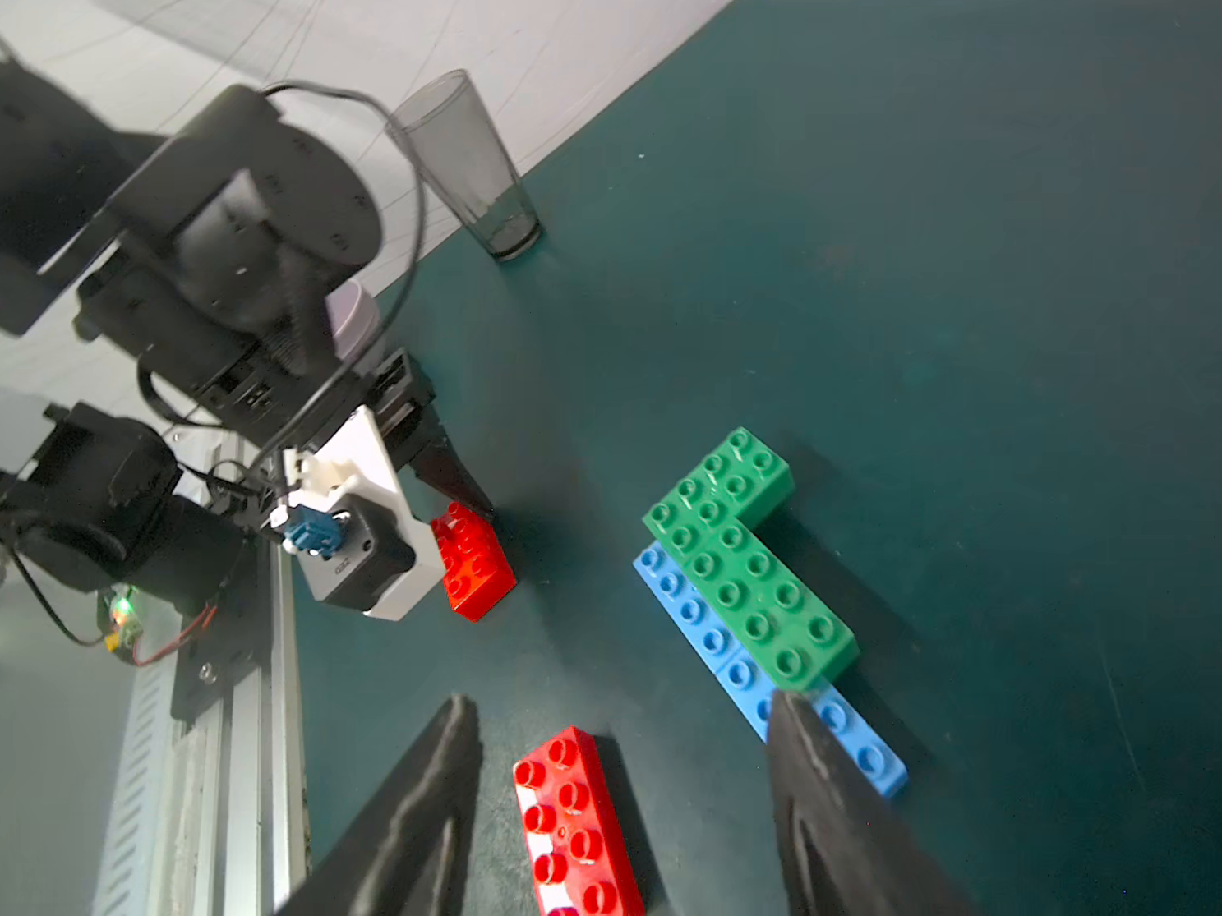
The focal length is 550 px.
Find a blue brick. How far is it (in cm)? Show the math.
Location: (707, 633)
Opposite edges: (646, 550), (727, 660)
Size in the image = sqrt((727 - 646)**2 + (660 - 550)**2) = 137 px
True size ~ 6.2 cm
Distance = focal length * true size / size in the image = 550 * 6.2 / 137 = 24.9 cm
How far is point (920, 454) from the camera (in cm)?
26.6
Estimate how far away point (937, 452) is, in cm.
26.4
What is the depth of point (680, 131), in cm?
56.1
